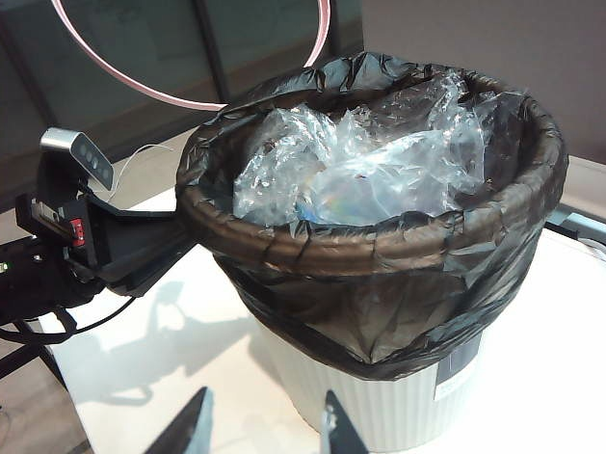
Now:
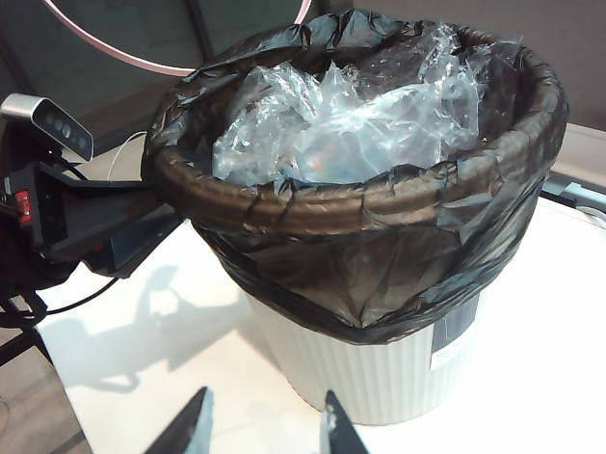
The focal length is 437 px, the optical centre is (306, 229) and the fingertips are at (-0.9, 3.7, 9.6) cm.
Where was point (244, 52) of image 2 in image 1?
[262, 96]
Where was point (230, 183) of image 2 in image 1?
[250, 223]
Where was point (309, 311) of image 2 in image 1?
[321, 345]
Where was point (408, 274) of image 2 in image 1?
[416, 313]
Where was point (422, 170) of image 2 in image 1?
[430, 218]
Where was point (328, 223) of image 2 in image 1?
[341, 265]
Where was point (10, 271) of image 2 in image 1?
[46, 289]
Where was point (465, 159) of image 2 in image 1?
[471, 210]
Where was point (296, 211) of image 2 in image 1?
[311, 253]
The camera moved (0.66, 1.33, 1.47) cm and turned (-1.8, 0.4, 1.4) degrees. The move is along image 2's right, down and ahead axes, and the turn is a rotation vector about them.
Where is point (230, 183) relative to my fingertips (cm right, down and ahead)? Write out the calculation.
In image 1: (250, 223)
Lens distortion: small
With the camera's turn undone = (250, 223) rotated by (1.8, -0.4, -1.4) degrees = (247, 211)
Disparity in y = 211 - 183 = 28 px
Pixels from centre = 211 - 229 = -18 px
Depth = (focal length * move down - pixels from centre * move ahead) / disparity = (437 * 1.33 - (-18) * 1.47) / 28 = (581.21 - (-26.46)) / 28 = 607.67 / 28 = 21.7 cm
Right of the camera = (x - centre x) * depth / focal length = (230 - 306) * 21.7 / 437 = -3.8 cm
Down from the camera = (y - centre y) * depth / focal length = (183 - 229) * 21.7 / 437 = -2.3 cm
Offset = (right, down, depth) - fingertips = (-3.8, -2.3, 21.7) - (-0.9, 3.7, 9.6) = (-2.9, -6.0, 12.1) cm
Between the fingers? no
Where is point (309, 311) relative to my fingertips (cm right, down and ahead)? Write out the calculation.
In image 1: (321, 345)
Lens distortion: small
With the camera's turn undone = (321, 345) rotated by (1.8, -0.4, -1.4) degrees = (320, 330)
Disparity in y = 330 - 311 = 19 px
Pixels from centre = 330 - 229 = 101 px
Depth = (focal length * move down - pixels from centre * move ahead) / disparity = (437 * 1.33 - 101 * 1.47) / 19 = (581.21 - 148.47) / 19 = 432.74 / 19 = 22.8 cm
Right of the camera = (x - centre x) * depth / focal length = (309 - 306) * 22.8 / 437 = 0.2 cm
Down from the camera = (y - centre y) * depth / focal length = (311 - 229) * 22.8 / 437 = 4.3 cm
Offset = (right, down, depth) - fingertips = (0.2, 4.3, 22.8) - (-0.9, 3.7, 9.6) = (1.1, 0.6, 13.2) cm
Between the fingers? no
